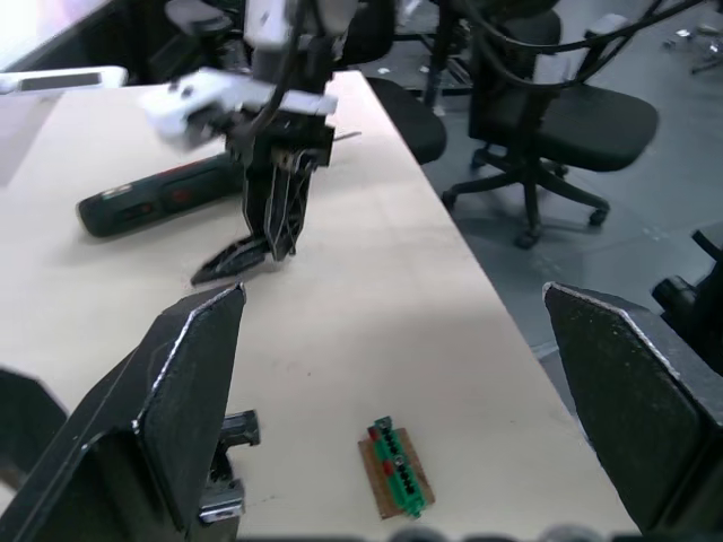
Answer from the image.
Prompt: What's the distance to the point at x=412, y=488 from the camera position?
Response: About 21.4 cm

Prompt: Please tell me the depth of the point at x=179, y=202 as seen from the camera.
Response: About 37.7 cm

Prompt: Report the point-to-point distance between the point at x=669, y=386 and the point at x=179, y=202.
Response: About 37.7 cm

Prompt: Tell me how far into the scene the point at x=150, y=202 sits, measured from the camera.
Response: About 36.1 cm

Prompt: How far is the point at x=104, y=258 to the point at x=412, y=488?
Response: About 27.9 cm

Prompt: The point at x=210, y=175 is how far from the camera?
Response: About 38.5 cm

